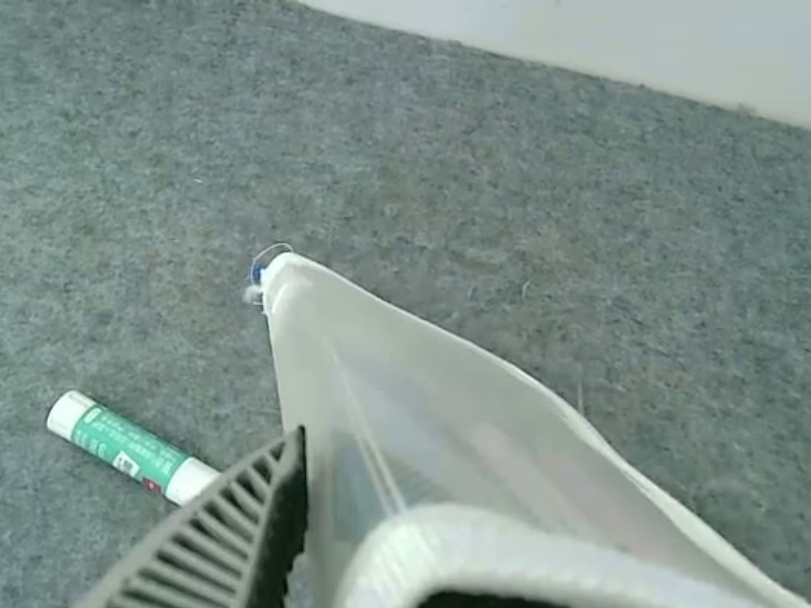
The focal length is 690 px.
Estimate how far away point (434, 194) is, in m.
0.41
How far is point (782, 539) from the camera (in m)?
0.34
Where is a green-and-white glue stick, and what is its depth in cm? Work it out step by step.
Pixel: (130, 447)
Edges: (119, 468), (142, 428)
Size in pixels = √((142 - 119)² + (468 - 428)²) = 46 px
True size ≈ 2.0 cm
Depth = focal length · true size / size in pixels = 690 · 2.0 / 46 = 30.0 cm
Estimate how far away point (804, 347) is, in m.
0.40
